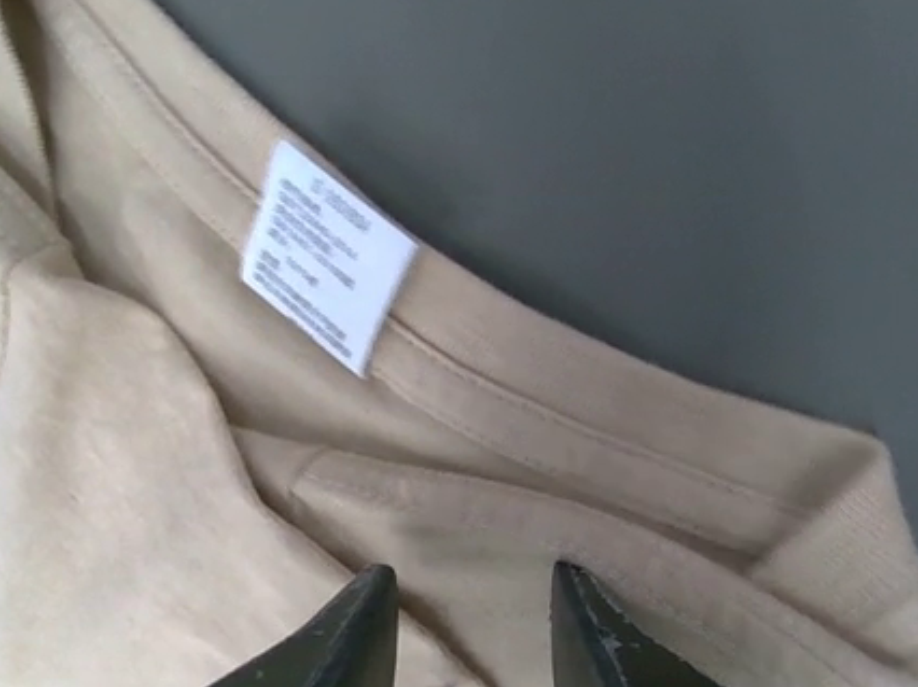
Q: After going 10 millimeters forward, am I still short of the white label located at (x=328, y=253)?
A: yes
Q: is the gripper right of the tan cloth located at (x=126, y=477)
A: yes
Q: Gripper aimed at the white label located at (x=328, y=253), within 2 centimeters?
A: no
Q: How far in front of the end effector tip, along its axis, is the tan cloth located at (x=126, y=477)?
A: About 2.8 centimeters.
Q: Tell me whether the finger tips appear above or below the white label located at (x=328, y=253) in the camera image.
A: Below.
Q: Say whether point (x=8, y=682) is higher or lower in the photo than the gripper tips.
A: Lower.
